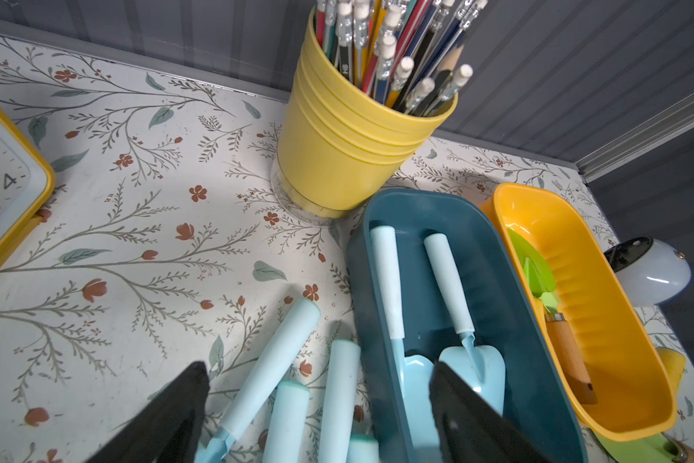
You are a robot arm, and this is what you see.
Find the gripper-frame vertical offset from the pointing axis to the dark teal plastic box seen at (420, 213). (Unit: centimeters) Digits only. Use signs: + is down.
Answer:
4
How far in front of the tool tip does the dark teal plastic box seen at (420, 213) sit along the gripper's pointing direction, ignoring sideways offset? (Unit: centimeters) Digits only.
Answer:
21
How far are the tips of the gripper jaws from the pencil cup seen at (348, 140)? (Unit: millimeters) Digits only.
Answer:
134
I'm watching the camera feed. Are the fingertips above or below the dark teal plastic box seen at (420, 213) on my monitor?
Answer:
below
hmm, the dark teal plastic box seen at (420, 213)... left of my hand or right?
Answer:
right
